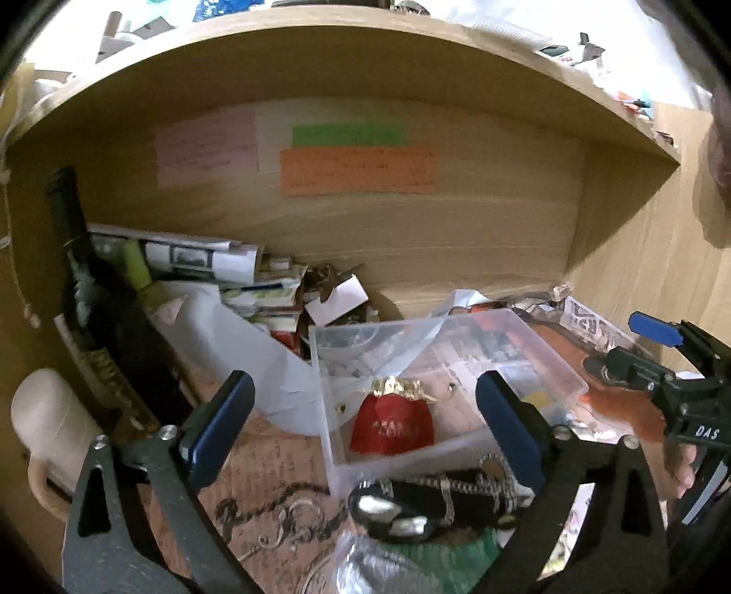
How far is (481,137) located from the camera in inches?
13.14

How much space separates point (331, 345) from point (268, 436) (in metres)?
0.13

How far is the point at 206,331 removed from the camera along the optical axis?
0.23 metres

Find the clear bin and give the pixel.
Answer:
(539, 347)

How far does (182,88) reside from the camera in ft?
0.49

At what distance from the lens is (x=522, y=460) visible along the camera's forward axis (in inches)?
2.50

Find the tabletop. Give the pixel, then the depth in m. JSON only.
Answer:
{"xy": [274, 462], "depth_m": 0.226}

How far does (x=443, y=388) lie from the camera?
1.038 feet

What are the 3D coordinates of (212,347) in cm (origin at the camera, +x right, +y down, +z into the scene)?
(-14.6, 4.9, 23.7)

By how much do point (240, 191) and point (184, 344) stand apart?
0.21 m

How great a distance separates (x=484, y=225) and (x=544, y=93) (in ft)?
0.83

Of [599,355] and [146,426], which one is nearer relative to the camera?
[146,426]

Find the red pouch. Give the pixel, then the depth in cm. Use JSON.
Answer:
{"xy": [392, 425], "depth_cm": 24.5}

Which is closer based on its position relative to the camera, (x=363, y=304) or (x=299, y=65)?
(x=299, y=65)

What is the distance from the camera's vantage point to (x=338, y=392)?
0.30 meters

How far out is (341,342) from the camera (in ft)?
1.04

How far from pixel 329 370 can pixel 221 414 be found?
0.26 m

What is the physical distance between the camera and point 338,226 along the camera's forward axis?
1.211 ft

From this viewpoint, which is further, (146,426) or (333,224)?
(333,224)

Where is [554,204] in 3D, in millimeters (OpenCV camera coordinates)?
(340, -165, 403)
